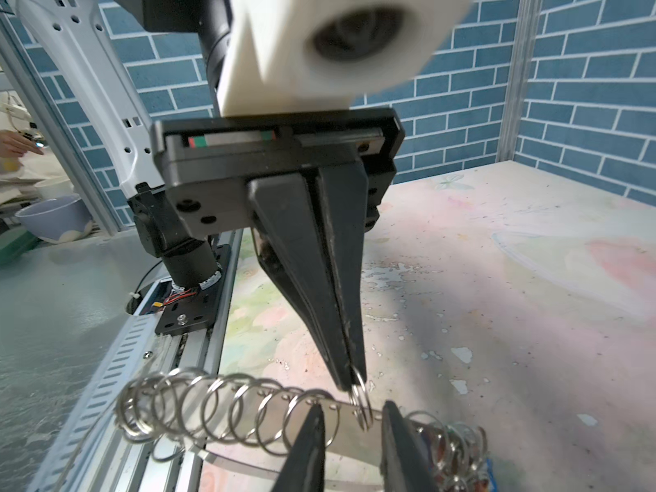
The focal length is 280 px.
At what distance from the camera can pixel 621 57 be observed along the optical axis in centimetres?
47.6

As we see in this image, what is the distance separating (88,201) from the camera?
2.118 ft

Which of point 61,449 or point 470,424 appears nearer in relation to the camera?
point 470,424

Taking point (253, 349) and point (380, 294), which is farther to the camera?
point (380, 294)

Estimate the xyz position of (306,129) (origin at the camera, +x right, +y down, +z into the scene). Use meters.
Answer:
(-0.007, -0.037, 0.099)

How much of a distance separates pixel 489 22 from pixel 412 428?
83.0cm

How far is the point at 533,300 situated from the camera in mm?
311

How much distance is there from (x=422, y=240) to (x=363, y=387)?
398 millimetres

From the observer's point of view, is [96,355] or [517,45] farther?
[517,45]

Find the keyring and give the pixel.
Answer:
(365, 408)

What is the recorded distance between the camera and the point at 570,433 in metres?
0.195

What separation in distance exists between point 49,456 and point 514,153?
1.007m

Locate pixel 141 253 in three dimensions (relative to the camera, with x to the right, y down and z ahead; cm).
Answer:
(-36.0, 1.6, 57.0)

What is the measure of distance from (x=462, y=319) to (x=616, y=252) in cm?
26.4

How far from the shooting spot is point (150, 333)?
0.372m

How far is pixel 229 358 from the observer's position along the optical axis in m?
0.317

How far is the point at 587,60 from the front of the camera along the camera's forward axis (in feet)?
1.745

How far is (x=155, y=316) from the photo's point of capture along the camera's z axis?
1.308ft
